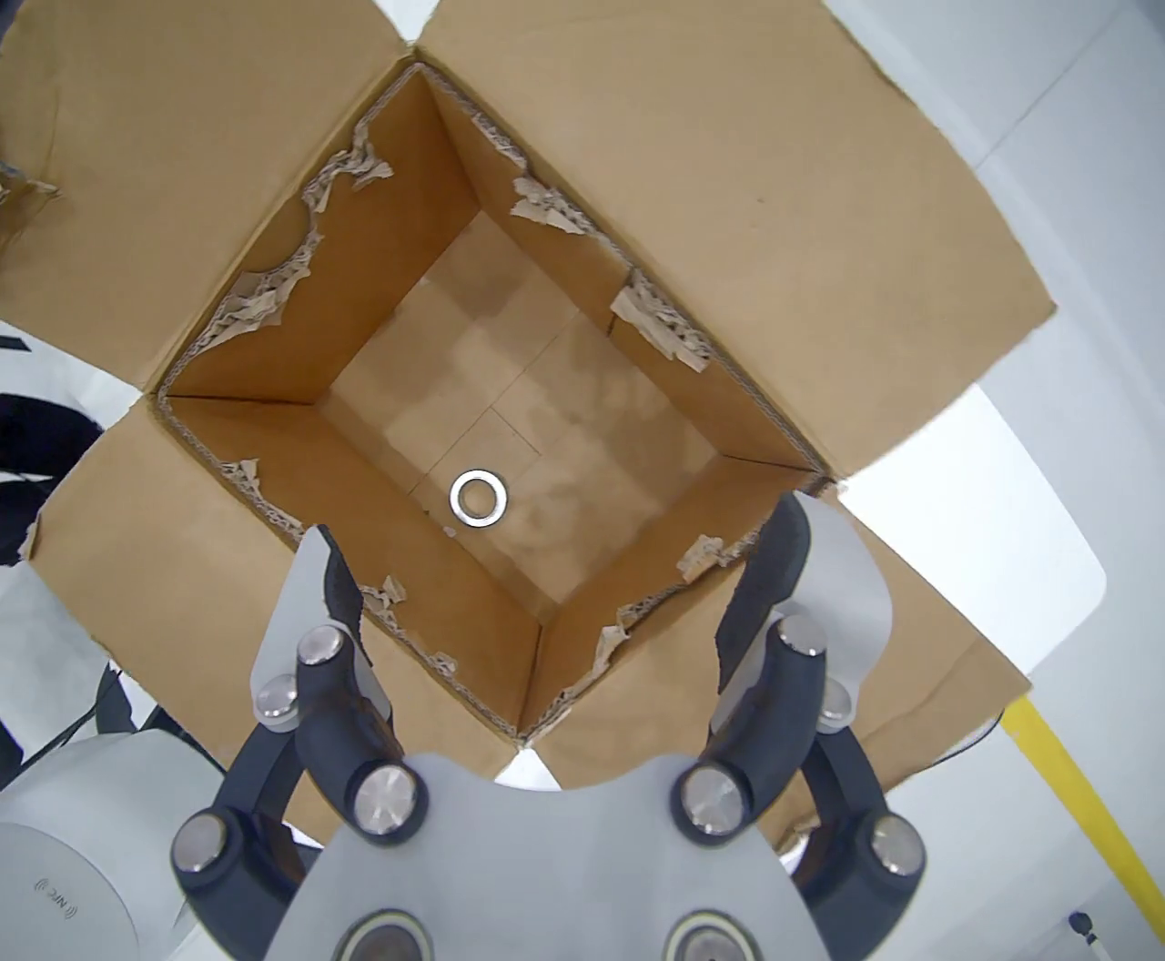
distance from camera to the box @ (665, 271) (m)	0.209
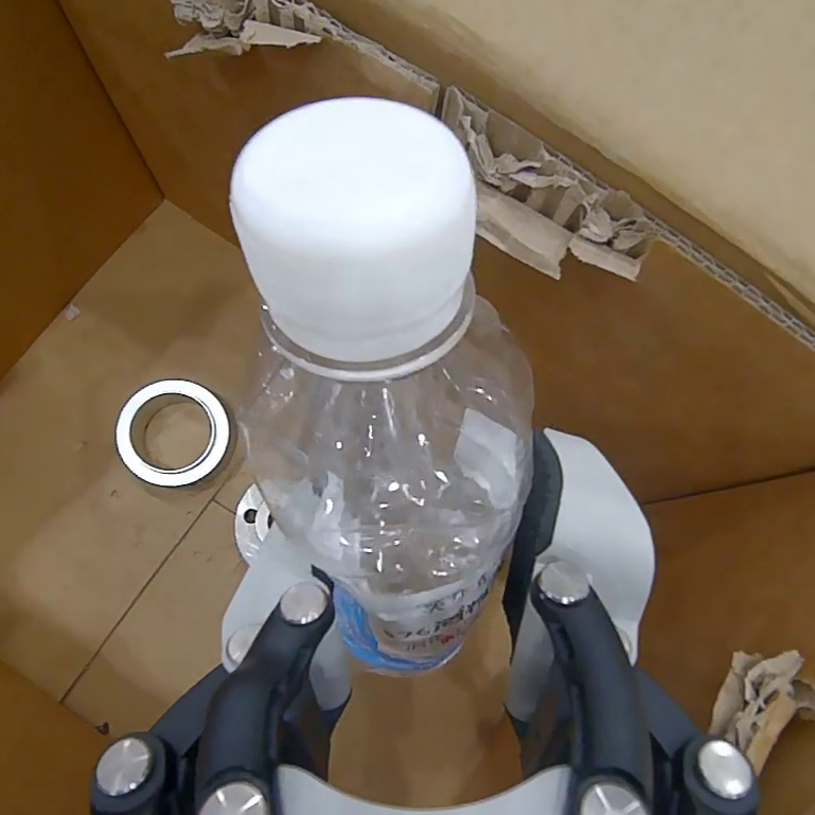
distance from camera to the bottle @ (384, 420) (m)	0.072
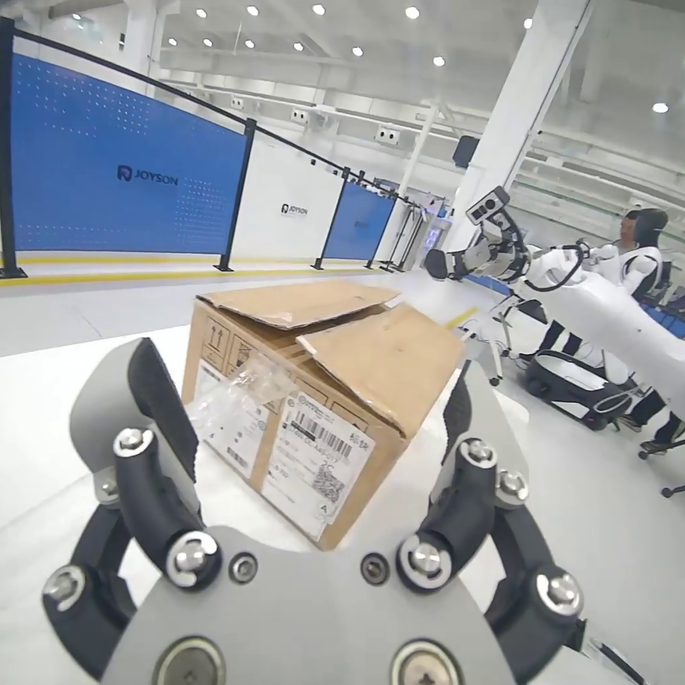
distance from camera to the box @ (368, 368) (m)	0.280
